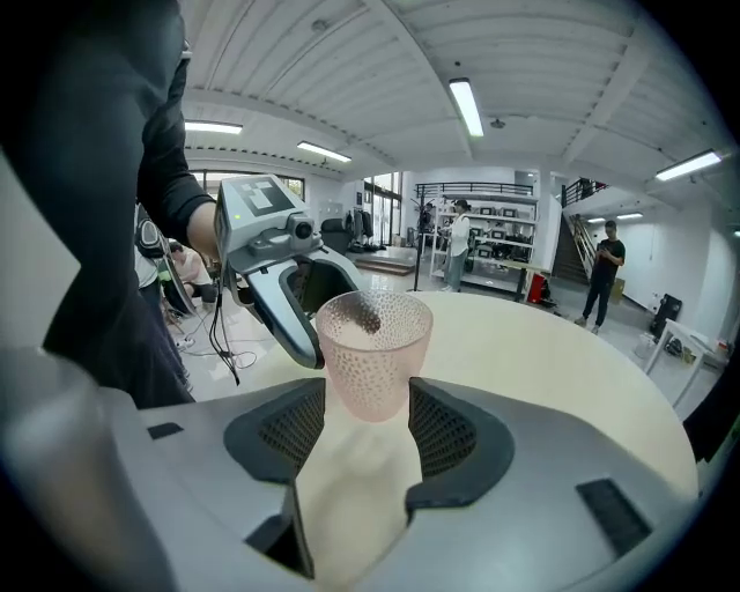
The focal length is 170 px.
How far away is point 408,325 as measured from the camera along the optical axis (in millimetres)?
126

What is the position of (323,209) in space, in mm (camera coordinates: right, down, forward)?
(-1236, -2269, 4539)

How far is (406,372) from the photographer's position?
10.3cm

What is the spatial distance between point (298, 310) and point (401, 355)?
0.08 metres

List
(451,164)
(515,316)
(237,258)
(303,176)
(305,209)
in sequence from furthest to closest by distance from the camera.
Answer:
(303,176) → (451,164) → (515,316) → (305,209) → (237,258)

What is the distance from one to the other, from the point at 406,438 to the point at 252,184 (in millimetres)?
325

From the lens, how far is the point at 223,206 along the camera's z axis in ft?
0.36

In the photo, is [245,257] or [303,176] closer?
[245,257]

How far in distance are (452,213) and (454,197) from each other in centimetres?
40.1

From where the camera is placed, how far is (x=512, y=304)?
1.783ft

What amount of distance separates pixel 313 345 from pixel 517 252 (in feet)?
13.24

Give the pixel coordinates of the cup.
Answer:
[372,360]

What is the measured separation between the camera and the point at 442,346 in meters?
0.35

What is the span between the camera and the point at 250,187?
0.13 metres

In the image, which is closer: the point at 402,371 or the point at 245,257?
the point at 402,371

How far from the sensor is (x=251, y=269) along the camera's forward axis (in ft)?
0.42

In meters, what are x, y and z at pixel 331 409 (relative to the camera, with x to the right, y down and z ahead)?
(-0.050, 0.165, 0.212)

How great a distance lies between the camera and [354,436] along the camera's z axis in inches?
6.96
